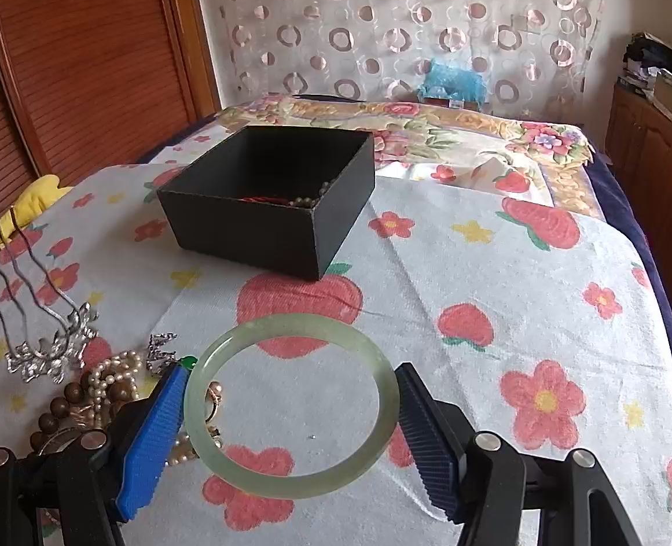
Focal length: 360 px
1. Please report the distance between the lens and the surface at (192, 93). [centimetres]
About 123.9 cm.
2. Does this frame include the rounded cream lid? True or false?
False.
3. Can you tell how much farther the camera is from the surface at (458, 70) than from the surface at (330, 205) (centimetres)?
About 144.4 cm.
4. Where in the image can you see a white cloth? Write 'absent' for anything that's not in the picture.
(494, 382)
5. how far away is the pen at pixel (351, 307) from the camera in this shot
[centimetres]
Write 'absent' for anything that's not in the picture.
absent
